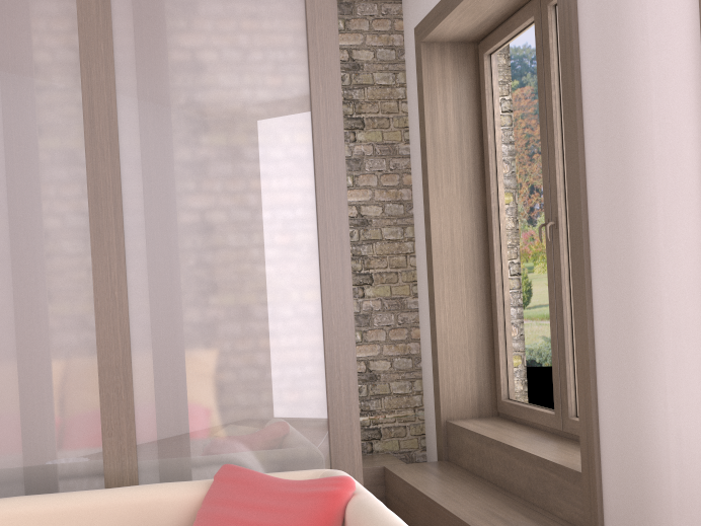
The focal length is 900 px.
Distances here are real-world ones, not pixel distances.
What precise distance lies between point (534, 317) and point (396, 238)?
1.25 m

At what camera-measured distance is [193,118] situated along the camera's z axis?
9.15 ft

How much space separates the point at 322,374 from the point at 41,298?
90 cm

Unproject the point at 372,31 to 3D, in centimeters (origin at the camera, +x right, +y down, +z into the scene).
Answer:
(14, -148, 588)

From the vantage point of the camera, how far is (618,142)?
3.33 meters

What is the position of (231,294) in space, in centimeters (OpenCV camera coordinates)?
(-37, 10, 279)

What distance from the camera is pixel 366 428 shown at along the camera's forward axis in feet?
18.8

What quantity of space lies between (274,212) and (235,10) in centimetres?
64

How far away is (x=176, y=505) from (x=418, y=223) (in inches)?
140

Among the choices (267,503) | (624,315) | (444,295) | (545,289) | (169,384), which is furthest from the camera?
(444,295)

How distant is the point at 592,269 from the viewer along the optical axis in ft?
11.7

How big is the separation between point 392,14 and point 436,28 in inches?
30.2

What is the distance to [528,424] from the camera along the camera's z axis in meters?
5.05

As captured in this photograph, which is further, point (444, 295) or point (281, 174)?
point (444, 295)

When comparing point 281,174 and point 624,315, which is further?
point 624,315

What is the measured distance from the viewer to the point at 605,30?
11.1 ft

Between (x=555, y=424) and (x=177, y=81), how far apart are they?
282 cm

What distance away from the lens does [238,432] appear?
2769 mm

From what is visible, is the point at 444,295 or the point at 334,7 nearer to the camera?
the point at 334,7

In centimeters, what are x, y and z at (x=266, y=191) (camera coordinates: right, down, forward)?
(-26, -22, 283)

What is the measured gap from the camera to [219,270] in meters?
2.78

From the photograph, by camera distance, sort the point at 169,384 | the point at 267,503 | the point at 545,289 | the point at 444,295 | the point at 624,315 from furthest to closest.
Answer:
the point at 444,295 > the point at 545,289 > the point at 624,315 > the point at 169,384 > the point at 267,503

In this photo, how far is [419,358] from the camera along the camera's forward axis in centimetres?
584
